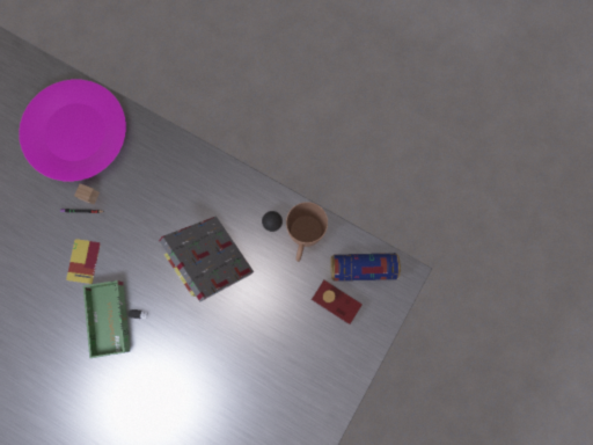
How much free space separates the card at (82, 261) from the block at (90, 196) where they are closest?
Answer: 8 centimeters.
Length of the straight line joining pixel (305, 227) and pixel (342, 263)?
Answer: 12 centimeters.
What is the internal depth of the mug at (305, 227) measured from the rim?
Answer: 10 centimeters.
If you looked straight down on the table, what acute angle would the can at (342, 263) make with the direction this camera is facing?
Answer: 89 deg.
